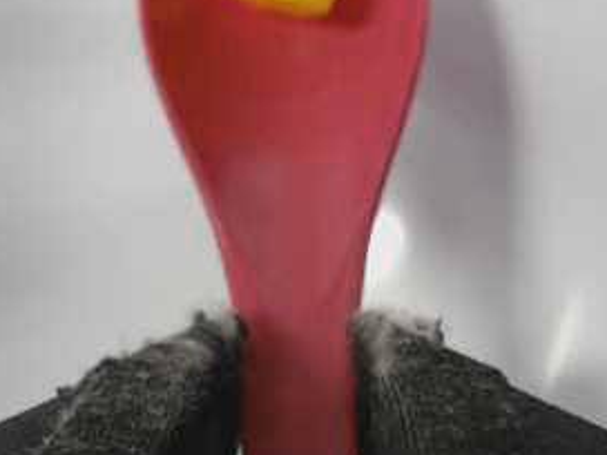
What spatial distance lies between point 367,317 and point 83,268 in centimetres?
9.0

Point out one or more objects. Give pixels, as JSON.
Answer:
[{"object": "glossy red spoon", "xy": [295, 139]}]

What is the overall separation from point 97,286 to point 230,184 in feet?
0.230

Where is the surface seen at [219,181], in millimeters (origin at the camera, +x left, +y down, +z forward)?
(9, -5, 162)

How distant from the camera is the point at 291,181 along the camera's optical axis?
161 millimetres

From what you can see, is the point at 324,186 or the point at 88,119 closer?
the point at 324,186

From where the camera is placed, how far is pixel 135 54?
0.226 m

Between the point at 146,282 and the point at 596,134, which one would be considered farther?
the point at 146,282

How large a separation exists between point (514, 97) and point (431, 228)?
24 millimetres

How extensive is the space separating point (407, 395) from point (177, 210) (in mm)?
111

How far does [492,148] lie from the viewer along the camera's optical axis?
205mm

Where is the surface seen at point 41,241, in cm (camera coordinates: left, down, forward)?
(4.1, 0.2, 22.7)

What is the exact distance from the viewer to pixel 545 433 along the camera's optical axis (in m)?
0.107

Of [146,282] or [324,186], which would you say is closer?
[324,186]

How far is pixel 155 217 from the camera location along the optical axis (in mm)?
225

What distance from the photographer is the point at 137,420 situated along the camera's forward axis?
0.111 metres

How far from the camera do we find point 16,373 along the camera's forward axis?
22.2 cm

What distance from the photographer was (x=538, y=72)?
0.646 feet
